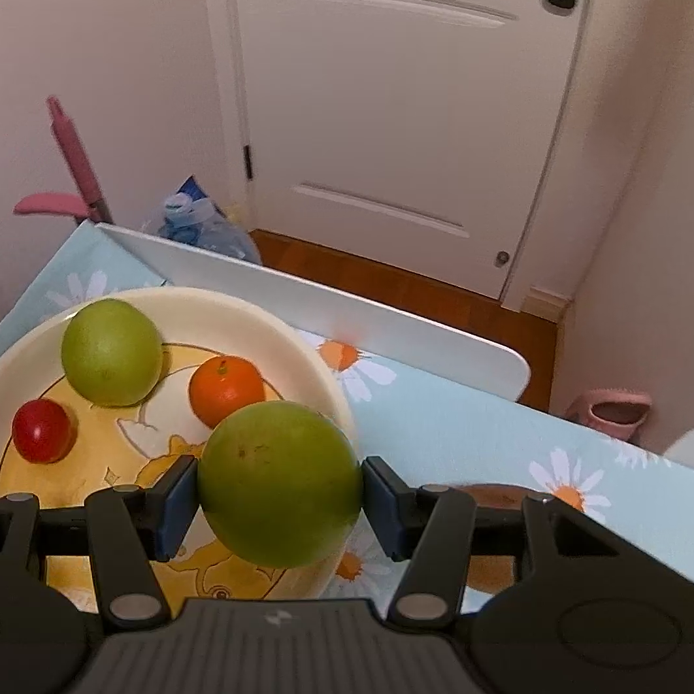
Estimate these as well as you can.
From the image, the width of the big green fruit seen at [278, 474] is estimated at 43 millimeters.
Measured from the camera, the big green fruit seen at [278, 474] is 114 millimeters away.
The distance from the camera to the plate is 237 millimeters.
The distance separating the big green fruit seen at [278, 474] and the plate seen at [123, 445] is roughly 147 millimeters.
